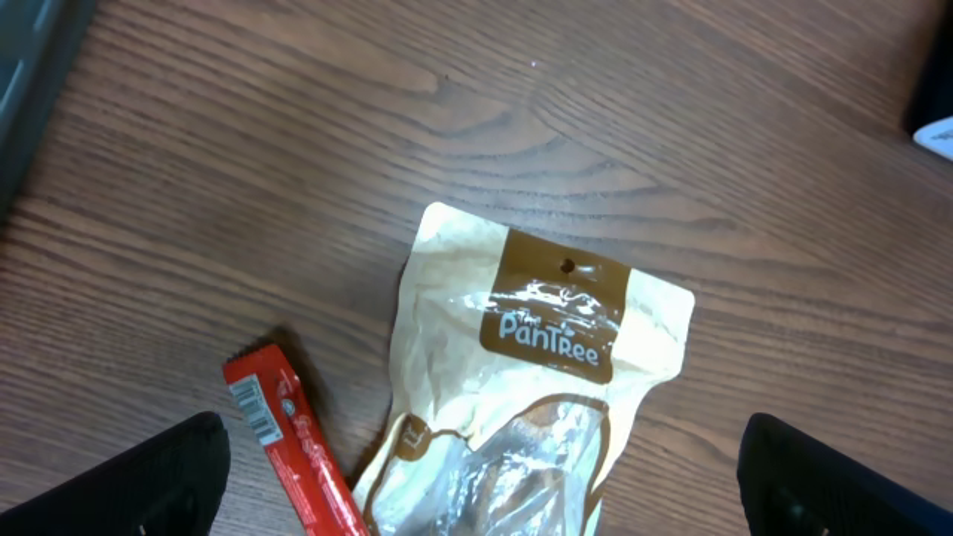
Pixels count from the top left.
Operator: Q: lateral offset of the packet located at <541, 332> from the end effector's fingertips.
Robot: 1.2 inches to the right, approximately.
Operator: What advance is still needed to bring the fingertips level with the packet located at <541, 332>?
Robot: Close to 5.0 inches.
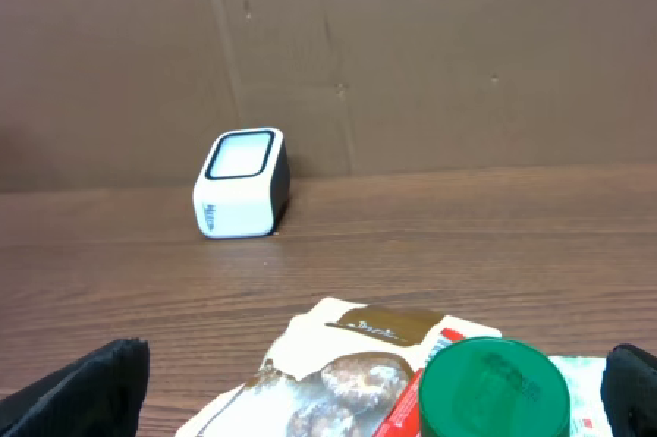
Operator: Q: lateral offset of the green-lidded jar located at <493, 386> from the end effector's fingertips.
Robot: 2.0 inches to the right, approximately.
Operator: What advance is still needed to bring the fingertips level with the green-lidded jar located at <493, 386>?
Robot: Close to 3.3 inches.
